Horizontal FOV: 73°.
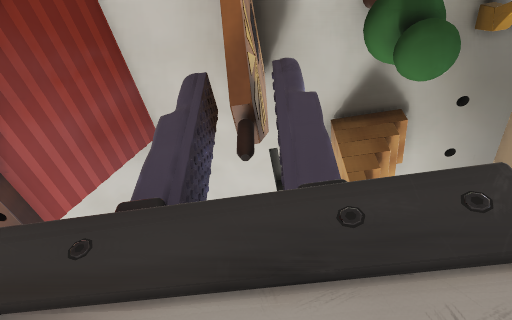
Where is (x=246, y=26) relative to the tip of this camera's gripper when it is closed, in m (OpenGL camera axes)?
(0.001, 0.022, 0.010)

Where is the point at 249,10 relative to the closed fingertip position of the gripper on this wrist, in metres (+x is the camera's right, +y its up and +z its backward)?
(0.002, 0.045, -0.028)

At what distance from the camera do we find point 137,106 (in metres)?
0.26

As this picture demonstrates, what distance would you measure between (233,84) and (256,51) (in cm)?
6.9

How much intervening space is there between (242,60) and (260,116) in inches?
1.15

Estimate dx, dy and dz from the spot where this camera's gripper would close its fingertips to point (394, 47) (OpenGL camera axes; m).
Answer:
(0.067, 0.019, -0.006)

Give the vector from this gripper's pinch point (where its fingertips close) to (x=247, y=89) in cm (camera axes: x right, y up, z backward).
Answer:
(0.2, -0.7, 2.7)

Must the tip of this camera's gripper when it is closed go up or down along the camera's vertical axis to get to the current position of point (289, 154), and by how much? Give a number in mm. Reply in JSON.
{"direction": "down", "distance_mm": 30}

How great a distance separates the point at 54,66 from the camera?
0.668ft

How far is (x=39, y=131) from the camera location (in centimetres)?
20.6

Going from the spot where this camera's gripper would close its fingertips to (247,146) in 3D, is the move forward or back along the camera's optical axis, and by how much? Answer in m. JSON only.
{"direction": "back", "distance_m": 0.036}

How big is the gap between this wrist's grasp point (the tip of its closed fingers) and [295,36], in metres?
0.10

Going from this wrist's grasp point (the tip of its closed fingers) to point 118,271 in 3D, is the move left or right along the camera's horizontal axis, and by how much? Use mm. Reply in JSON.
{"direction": "left", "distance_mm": 19}

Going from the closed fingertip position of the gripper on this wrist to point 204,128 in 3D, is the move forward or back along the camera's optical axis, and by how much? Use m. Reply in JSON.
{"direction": "back", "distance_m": 0.024}

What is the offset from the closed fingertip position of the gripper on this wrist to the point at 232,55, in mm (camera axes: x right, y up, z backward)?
(-3, 7, 23)

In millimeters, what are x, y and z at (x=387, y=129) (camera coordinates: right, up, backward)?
(96, 22, -255)

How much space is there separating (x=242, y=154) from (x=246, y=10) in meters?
0.08

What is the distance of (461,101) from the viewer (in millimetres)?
274

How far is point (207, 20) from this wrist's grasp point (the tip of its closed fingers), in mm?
99

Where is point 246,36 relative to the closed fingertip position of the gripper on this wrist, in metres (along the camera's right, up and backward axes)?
(0.002, 0.017, 0.014)
